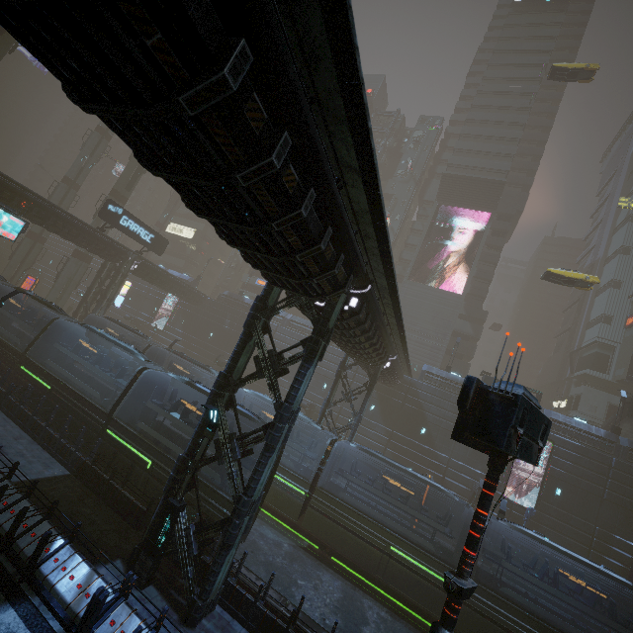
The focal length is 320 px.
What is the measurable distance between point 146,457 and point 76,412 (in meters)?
5.26

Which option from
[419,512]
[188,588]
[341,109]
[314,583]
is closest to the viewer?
[341,109]

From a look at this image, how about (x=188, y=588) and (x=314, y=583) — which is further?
(x=314, y=583)

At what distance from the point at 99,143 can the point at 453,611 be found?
203 ft

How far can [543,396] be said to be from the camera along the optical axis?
6109cm

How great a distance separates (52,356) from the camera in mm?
19922

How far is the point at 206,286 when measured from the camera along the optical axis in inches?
2911

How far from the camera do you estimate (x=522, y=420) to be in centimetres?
700

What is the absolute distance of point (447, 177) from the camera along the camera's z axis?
5044cm

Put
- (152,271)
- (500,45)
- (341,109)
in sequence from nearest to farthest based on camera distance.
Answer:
(341,109)
(152,271)
(500,45)

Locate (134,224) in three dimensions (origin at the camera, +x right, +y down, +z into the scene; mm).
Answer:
(-18198, -9222, 31562)

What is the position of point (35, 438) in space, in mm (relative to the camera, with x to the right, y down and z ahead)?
(-12996, 5641, 14617)

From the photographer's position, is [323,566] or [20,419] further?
[323,566]

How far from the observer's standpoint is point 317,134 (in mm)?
5594

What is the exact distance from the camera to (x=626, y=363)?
43250mm

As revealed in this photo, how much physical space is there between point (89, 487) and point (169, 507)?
5.68 m

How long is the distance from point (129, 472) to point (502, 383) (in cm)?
1475

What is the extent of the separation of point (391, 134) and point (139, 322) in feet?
189

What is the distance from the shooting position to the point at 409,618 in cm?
1566

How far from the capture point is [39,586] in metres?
8.13

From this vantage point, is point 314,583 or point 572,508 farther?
point 572,508

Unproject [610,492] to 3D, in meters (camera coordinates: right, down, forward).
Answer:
(25.33, 15.12, 27.25)

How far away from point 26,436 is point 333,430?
664 inches
